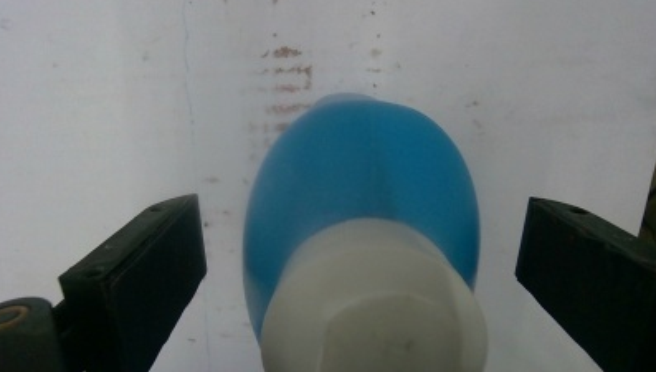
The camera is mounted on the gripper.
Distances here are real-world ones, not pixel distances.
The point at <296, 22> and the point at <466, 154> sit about 5.2 inches from each other.
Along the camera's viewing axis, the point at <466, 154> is 9.0 inches out.
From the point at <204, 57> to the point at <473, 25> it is 6.3 inches.
